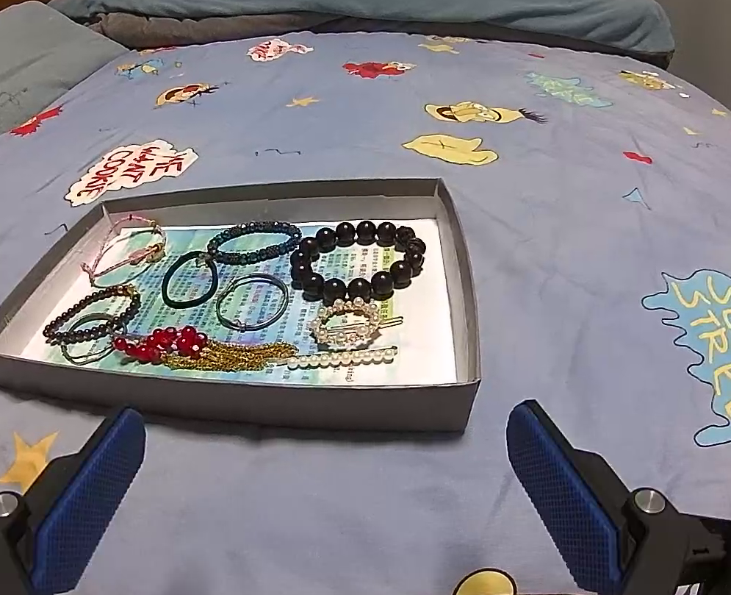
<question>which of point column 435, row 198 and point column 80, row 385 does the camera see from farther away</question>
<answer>point column 435, row 198</answer>
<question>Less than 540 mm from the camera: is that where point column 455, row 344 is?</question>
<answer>yes</answer>
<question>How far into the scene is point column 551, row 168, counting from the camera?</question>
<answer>approximately 415 mm</answer>
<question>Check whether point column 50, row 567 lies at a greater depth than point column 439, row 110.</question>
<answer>no</answer>
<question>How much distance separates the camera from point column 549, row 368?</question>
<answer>approximately 228 mm</answer>
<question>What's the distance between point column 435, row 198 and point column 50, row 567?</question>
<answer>approximately 319 mm</answer>
